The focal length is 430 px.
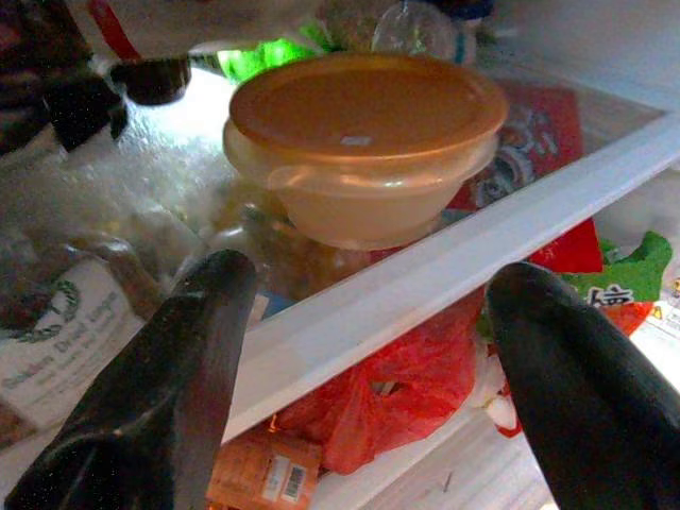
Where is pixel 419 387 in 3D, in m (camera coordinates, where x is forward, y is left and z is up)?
(0.308, -0.053, -0.095)

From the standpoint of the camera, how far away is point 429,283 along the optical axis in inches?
7.15

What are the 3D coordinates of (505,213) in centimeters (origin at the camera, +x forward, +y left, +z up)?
(22.1, -8.2, 2.1)

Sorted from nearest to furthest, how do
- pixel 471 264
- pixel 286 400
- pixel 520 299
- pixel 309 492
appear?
pixel 520 299
pixel 286 400
pixel 471 264
pixel 309 492

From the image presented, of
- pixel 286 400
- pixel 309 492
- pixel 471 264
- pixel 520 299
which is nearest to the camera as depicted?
pixel 520 299

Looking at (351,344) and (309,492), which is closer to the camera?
(351,344)

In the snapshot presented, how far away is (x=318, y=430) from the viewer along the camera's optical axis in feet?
1.056

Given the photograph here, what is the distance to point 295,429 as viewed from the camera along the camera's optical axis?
322mm

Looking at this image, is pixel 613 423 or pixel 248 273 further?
pixel 248 273

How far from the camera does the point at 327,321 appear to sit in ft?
0.534

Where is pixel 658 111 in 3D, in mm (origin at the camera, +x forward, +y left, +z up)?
(335, -243, 111)

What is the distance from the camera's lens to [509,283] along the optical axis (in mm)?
92

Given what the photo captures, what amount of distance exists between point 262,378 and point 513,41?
0.433 metres

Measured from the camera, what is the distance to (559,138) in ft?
1.233

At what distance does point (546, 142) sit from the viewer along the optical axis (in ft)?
1.221

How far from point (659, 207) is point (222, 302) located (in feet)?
1.434

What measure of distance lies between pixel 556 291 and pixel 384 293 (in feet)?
0.315

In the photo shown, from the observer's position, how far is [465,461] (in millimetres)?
591

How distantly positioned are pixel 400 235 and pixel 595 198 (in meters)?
0.121

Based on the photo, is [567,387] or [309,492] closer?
[567,387]

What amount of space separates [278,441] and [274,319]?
182mm

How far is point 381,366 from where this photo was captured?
307 millimetres

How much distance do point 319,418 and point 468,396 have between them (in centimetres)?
11.0
